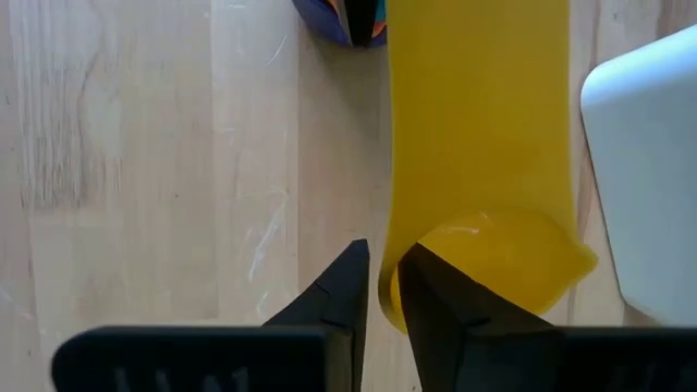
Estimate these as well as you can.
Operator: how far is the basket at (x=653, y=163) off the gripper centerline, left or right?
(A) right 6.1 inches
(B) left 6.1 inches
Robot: A
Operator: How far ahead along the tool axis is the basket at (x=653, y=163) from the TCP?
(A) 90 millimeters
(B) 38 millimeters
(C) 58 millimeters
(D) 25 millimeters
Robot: A
